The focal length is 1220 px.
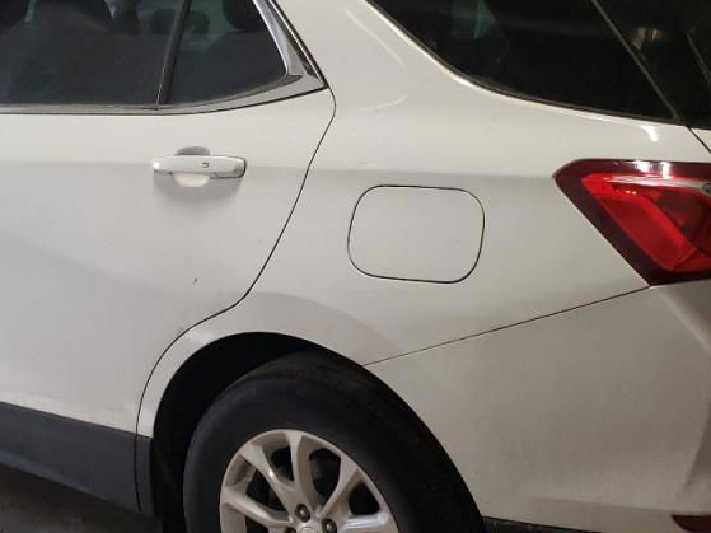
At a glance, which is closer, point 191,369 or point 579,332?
point 579,332

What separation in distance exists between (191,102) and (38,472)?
0.98m

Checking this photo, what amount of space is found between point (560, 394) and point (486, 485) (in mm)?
218

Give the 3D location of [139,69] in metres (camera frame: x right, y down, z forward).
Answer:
(-0.45, -0.41, 2.50)

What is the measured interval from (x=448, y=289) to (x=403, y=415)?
0.88 ft

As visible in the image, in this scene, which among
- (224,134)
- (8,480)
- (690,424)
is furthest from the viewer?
(8,480)

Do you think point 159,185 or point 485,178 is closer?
point 485,178

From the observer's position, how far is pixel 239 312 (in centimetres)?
227

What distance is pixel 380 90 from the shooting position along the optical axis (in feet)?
6.98

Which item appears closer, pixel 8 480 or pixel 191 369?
pixel 191 369

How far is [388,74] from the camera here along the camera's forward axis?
2.12 meters

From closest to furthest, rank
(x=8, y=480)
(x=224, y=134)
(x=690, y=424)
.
(x=690, y=424)
(x=224, y=134)
(x=8, y=480)

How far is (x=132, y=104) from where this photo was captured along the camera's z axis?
248 centimetres

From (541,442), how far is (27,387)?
49.5 inches

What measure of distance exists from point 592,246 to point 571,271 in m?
0.05

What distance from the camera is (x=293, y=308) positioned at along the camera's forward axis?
218cm

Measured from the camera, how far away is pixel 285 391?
7.33 ft

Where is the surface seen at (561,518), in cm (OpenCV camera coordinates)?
(33, 41, 200)

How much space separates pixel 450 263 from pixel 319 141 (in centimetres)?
35

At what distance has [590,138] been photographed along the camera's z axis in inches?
75.4

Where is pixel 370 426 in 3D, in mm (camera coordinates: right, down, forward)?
(26, 278, 2132)

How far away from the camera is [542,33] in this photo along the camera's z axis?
2.03 metres

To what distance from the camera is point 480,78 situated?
2.05 metres
